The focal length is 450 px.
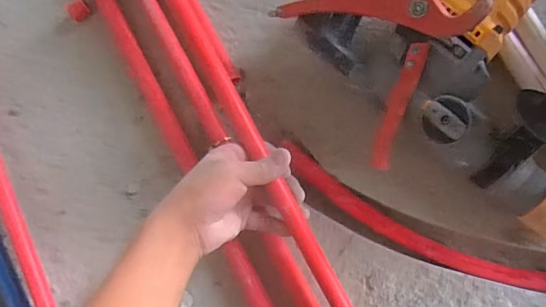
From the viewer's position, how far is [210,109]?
1.777ft

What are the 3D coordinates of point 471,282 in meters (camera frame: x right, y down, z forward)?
(0.212, 0.137, 0.447)

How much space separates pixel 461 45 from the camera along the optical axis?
40.7cm

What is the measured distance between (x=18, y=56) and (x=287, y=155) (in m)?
0.398

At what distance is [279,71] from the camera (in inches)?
20.68

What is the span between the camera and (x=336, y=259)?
1.597 ft

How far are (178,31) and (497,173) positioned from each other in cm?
38.6

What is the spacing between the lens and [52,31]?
623mm

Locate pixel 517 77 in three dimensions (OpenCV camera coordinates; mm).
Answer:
(257, -80, 452)

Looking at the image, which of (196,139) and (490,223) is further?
(196,139)

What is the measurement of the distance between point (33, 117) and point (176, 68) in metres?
0.198

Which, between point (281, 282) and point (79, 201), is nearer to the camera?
point (281, 282)

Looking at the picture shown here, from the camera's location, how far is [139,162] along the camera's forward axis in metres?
0.562

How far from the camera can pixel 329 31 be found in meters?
0.480

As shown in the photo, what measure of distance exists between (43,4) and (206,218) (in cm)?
39.4

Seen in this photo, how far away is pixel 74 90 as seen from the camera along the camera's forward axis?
602 mm

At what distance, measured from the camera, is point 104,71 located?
0.593m

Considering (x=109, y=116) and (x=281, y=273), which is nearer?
(x=281, y=273)

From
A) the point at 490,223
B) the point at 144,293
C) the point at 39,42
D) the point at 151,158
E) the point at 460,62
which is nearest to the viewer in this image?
the point at 144,293

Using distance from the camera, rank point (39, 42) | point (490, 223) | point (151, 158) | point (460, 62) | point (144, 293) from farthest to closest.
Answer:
point (39, 42) > point (151, 158) > point (490, 223) > point (460, 62) > point (144, 293)

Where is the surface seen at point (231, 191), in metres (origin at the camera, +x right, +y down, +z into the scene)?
(-0.038, 0.037, 0.433)

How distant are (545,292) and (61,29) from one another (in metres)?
0.653

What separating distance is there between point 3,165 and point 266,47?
0.344 metres
